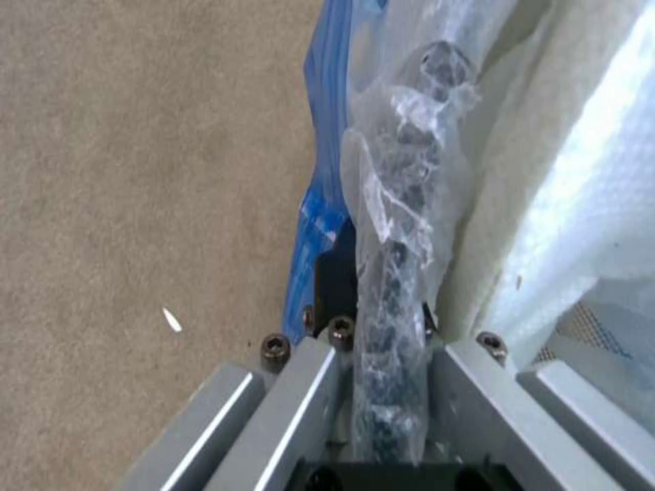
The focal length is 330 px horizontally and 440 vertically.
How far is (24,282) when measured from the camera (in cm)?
36.8

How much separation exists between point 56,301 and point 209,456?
0.41m

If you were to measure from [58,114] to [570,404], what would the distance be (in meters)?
0.52

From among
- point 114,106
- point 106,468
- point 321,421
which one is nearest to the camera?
point 321,421

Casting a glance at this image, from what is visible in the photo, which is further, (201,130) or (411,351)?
(201,130)

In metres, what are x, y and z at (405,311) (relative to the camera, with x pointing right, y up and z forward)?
(0.022, -0.013, 0.091)

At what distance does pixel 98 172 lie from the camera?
396 mm

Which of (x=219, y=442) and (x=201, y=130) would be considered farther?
(x=201, y=130)

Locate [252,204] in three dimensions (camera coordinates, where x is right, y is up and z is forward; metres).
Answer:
(-0.098, 0.044, 0.437)

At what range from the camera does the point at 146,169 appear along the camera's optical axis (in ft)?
1.34

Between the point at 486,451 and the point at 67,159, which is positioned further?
the point at 67,159

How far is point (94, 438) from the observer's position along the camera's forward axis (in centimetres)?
36.7

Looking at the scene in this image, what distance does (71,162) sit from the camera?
0.39 metres

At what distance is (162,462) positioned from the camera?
65mm

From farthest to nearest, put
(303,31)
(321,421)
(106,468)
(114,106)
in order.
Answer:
(303,31)
(114,106)
(106,468)
(321,421)

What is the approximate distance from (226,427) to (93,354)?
0.39 metres

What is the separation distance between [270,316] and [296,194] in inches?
5.03

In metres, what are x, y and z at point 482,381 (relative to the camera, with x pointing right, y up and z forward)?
(0.038, -0.024, 0.081)

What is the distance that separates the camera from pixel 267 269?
17.06 inches

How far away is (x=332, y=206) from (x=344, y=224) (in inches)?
0.54

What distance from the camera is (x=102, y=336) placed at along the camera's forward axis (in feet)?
1.25

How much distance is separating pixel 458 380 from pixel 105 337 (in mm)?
416

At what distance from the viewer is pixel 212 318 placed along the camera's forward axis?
1.348 feet
